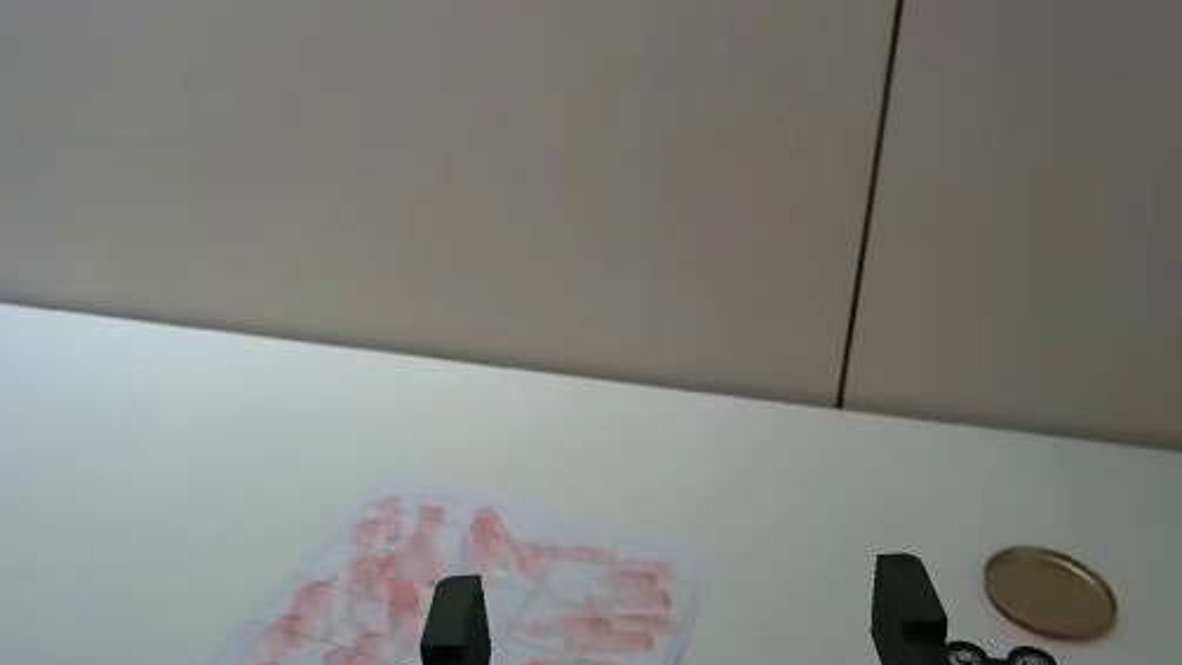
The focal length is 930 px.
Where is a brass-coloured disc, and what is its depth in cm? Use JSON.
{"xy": [1046, 590], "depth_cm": 48.1}
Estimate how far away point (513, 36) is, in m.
0.549
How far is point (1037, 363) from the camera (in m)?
0.593
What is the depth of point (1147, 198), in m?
0.532
